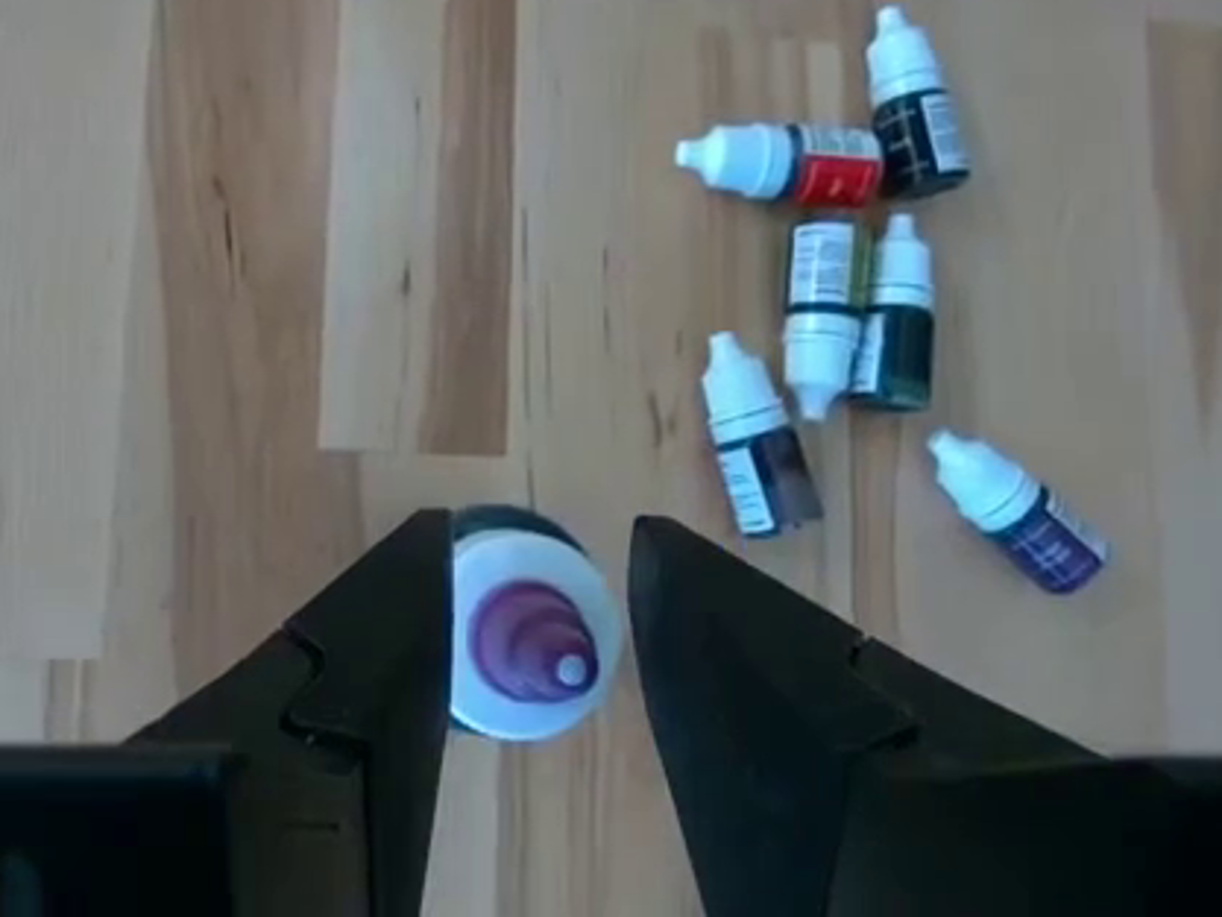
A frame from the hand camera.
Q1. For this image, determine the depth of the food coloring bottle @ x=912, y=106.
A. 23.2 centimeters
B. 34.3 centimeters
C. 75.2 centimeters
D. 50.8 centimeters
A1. A

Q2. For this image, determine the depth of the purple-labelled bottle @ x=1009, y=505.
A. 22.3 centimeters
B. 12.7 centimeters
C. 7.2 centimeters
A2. A

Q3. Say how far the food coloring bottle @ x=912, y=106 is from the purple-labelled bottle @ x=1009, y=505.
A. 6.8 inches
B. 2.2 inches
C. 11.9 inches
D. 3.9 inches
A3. D

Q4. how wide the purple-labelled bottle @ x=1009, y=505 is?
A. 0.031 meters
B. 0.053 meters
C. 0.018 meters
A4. C

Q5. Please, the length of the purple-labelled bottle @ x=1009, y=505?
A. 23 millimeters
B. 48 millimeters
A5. B

